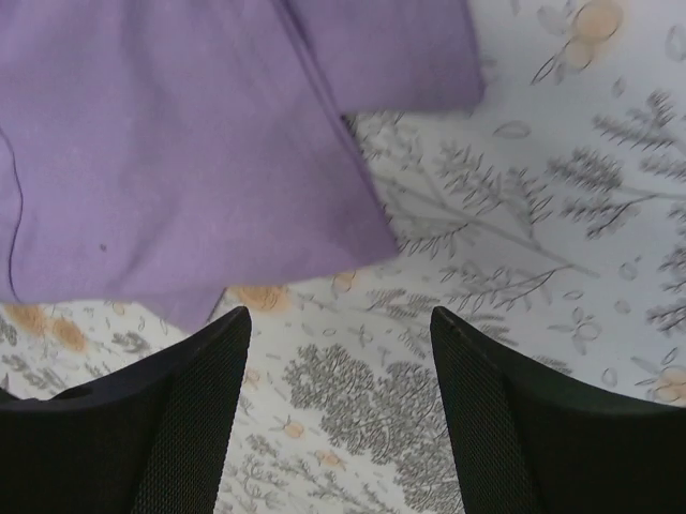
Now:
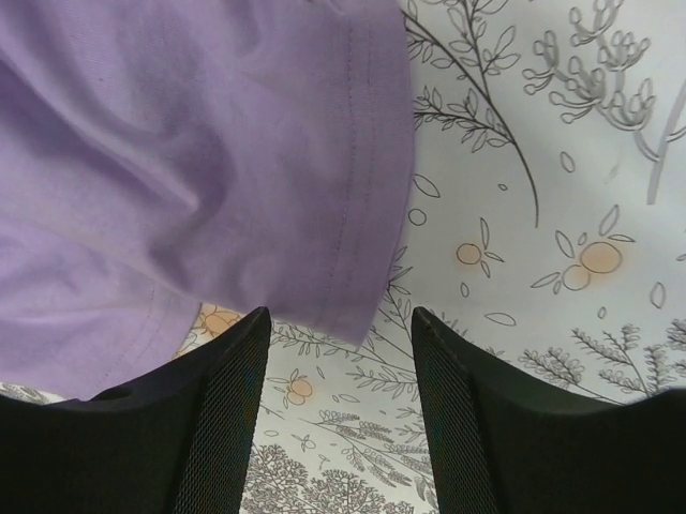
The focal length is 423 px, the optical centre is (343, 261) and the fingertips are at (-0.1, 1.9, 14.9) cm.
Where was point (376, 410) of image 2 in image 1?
[419, 278]
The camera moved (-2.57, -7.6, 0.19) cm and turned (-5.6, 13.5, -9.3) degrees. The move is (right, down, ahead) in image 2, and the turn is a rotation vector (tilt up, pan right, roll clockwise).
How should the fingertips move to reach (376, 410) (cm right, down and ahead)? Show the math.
Same point in image 1: (419, 278)
Lens distortion: small
Corrected for the turn = (419, 278) rotated by (5.6, -13.5, 9.3) degrees = (319, 241)
Shift in y = 241 − 410 = -169 px
Pixels from centre = 241 − 261 = -20 px
Depth = (focal length × move down − pixels from centre × move ahead) / shift = (423 × (-7.6) − (-20) × 0.19) / (-169) = (-3214.8 − (-3.8)) / (-169) = -3211 / (-169) = 19.0 cm
Right of the camera = (x − centre x) × depth / focal length = (376 − 343) × 19.0 / 423 = 1.5 cm
Down from the camera = (y − centre y) × depth / focal length = (410 − 261) × 19.0 / 423 = 6.7 cm
From the fingertips = (right, down, depth) − fingertips = (1.5, 6.7, 19.0) − (-0.1, 1.9, 14.9) = (1.6, 4.8, 4.1) cm
Would closing now pinch that exact spot? no
